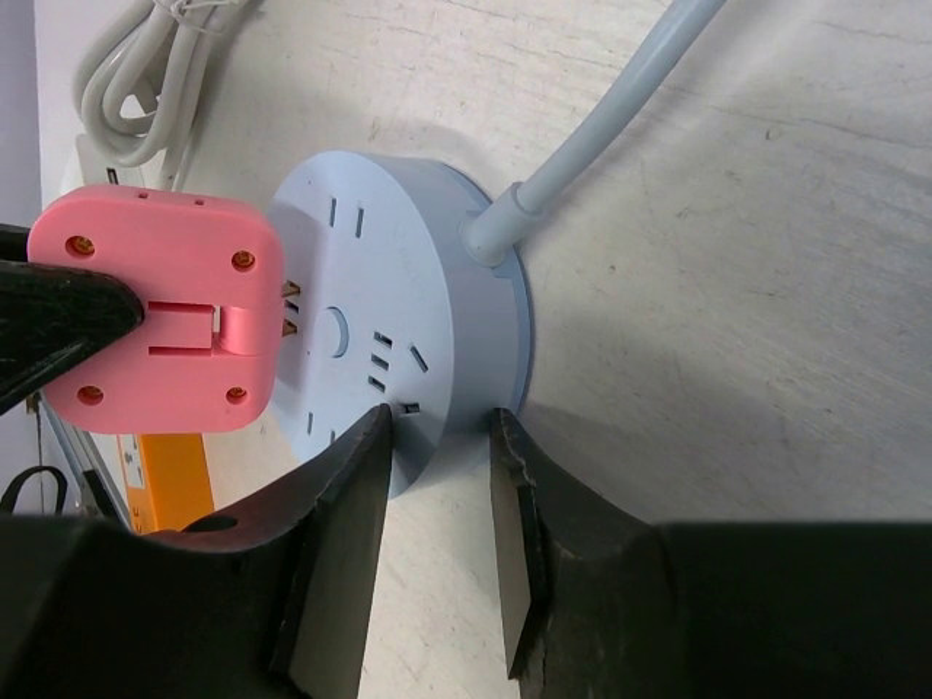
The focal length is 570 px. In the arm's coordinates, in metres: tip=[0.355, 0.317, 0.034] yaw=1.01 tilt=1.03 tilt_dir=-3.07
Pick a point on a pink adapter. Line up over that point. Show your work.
Pink adapter: pixel (195, 255)
Spot straight below the gripper: (442, 421)
Offset right in the image ≈ -0.043 m
Offset up in the image ≈ 0.043 m
Image right, in the arm's axes = (cos(yaw), sin(yaw)) = (cos(1.01), sin(1.01)) = (0.532, 0.847)
Image up, in the arm's axes = (-sin(yaw), cos(yaw)) = (-0.847, 0.532)
Move = offset right * image right + offset up * image up = -0.043 * (0.532, 0.847) + 0.043 * (-0.847, 0.532) = (-0.059, -0.014) m
New position = tip + move = (0.355, 0.317) + (-0.059, -0.014) = (0.296, 0.303) m
Length of the move = sqrt((-0.059)^2 + (-0.014)^2) = 0.061 m
Lined up before moving (within 0.02 m)? 0.061 >= 0.02, so no
